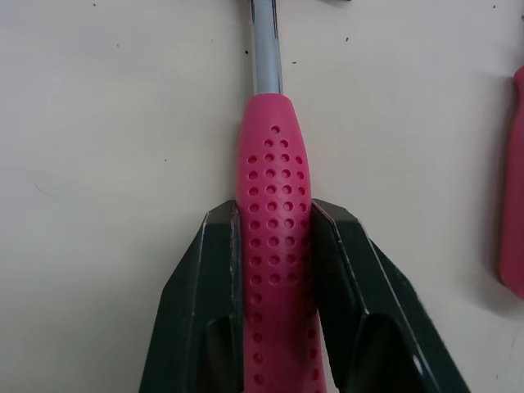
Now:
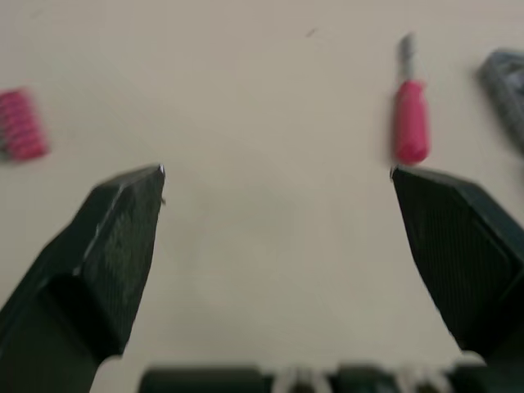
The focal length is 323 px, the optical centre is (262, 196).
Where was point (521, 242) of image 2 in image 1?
on the gripper
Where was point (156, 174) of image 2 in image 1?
on the gripper
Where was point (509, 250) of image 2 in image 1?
on the gripper
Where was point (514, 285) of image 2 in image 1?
on the gripper
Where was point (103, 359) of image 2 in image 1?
on the gripper
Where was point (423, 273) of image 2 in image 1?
on the gripper
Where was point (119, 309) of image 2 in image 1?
on the gripper
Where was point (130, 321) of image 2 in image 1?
on the gripper
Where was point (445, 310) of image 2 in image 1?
on the gripper
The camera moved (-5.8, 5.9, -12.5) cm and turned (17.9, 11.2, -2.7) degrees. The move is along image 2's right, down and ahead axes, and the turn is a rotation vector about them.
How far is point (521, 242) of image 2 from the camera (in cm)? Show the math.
In image 1: it moves with the camera, so can't triangulate
Depth by eye ≈ 5.7 cm
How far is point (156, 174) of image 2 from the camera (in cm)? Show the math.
In image 1: it moves with the camera, so can't triangulate
Depth by eye ≈ 9.2 cm
